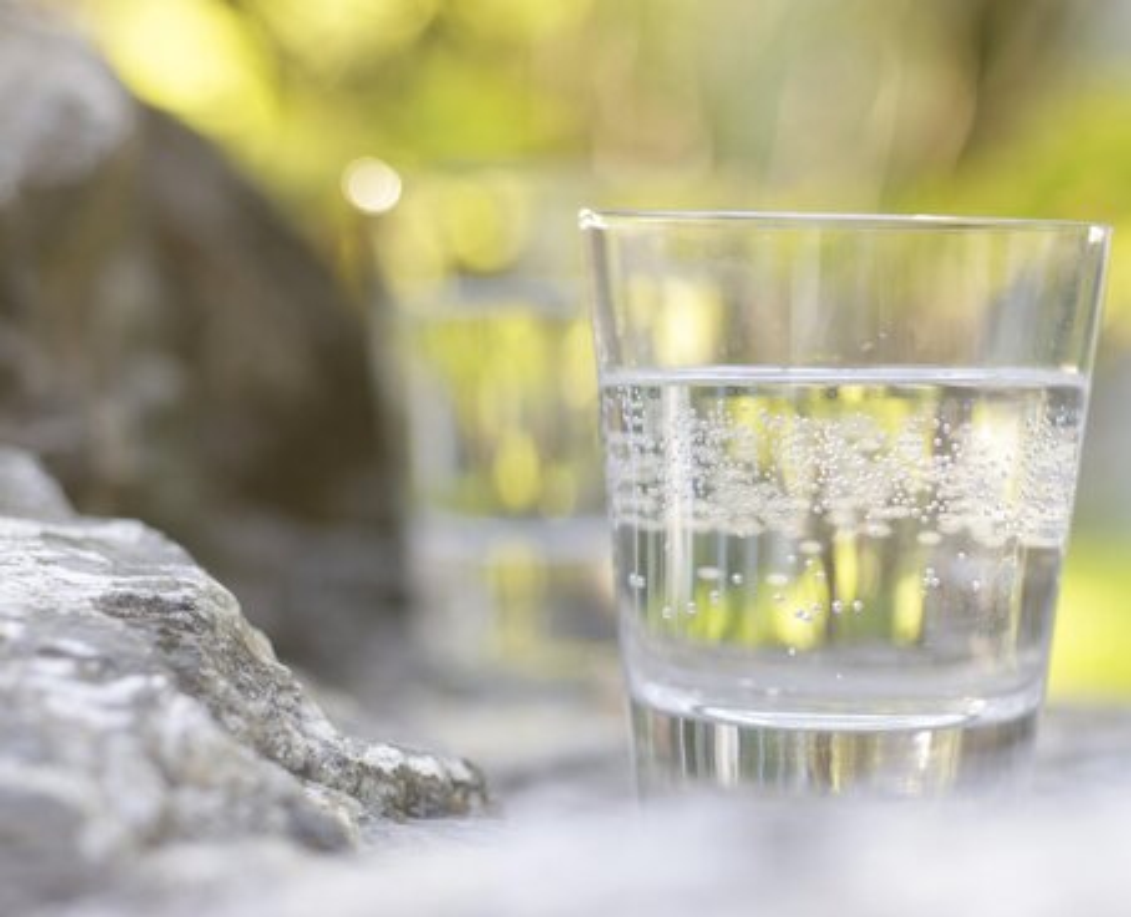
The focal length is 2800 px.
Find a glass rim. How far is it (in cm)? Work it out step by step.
Position in the image: (828, 218)
Edges: (579, 218), (1107, 228)
Size in the image = √((1107 - 579)² + (228 - 218)²) = 528 px
True size ≈ 8.9 cm
Depth = focal length · true size / size in the image = 2800 · 8.9 / 528 = 47.2 cm
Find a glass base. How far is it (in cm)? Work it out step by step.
Position in the image: (830, 756)
Edges: (636, 756), (1030, 761)
Size in the image = √((1030 - 636)² + (761 - 756)²) = 394 px
True size ≈ 6.2 cm
Depth = focal length · true size / size in the image = 2800 · 6.2 / 394 = 44.1 cm
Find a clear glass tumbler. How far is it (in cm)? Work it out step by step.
Position in the image: (840, 487)
Edges: (820, 791), (855, 218)
Size in the image = √((855 - 820)² + (791 - 218)²) = 574 px
True size ≈ 9.1 cm
Depth = focal length · true size / size in the image = 2800 · 9.1 / 574 = 44.4 cm
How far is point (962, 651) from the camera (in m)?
0.44
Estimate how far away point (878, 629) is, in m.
0.44
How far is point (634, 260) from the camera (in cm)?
46.3
